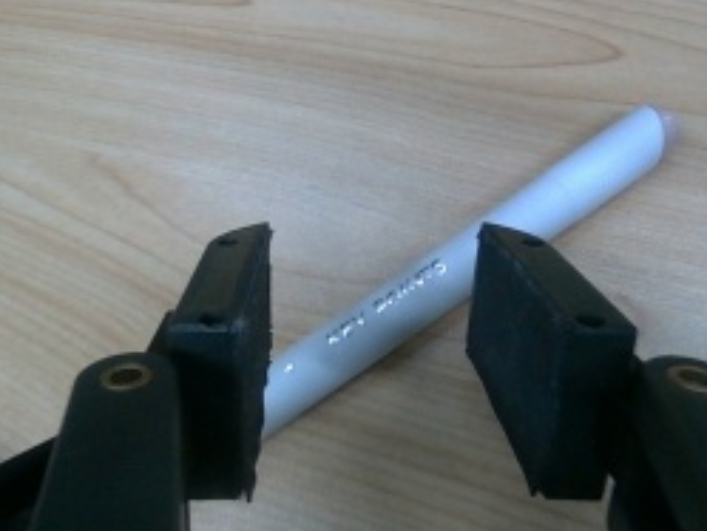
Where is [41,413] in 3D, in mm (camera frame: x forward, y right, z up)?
(141, -74, -35)

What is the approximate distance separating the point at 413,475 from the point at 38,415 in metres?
0.088

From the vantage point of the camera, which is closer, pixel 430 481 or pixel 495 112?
pixel 430 481

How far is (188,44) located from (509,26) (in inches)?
3.41

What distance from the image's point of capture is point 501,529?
0.121 metres

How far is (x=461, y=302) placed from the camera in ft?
0.436

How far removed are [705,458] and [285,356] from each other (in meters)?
0.081

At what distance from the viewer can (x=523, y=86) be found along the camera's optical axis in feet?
0.494

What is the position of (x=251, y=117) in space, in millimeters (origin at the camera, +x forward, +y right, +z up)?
(159, -27, 39)

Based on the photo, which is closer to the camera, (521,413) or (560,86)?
(521,413)

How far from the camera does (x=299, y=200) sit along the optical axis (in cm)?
14.9

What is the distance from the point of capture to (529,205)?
129mm

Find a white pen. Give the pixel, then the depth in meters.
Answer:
[438,276], 0.127 meters

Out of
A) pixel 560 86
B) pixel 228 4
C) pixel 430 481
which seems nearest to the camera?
pixel 430 481

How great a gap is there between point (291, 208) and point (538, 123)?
6.2cm

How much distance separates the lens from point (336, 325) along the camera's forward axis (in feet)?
0.415

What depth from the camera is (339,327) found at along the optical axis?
126 mm

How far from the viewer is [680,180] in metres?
0.138
